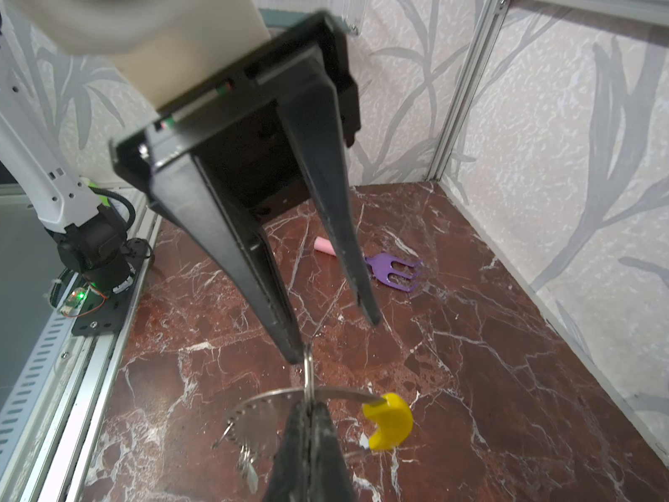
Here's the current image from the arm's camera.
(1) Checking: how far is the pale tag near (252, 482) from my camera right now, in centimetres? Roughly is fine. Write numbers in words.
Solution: thirty-two centimetres
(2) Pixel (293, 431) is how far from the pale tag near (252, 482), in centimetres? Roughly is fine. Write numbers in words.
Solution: thirty-three centimetres
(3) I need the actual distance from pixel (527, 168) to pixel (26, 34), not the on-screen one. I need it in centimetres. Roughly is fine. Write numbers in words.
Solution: ninety-eight centimetres
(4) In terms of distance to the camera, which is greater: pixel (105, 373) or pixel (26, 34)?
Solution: pixel (26, 34)
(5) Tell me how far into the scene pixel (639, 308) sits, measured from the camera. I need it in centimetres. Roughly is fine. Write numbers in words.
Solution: forty-five centimetres
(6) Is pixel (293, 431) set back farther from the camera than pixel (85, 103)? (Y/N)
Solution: N
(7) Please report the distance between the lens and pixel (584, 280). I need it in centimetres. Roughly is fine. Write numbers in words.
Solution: fifty-two centimetres
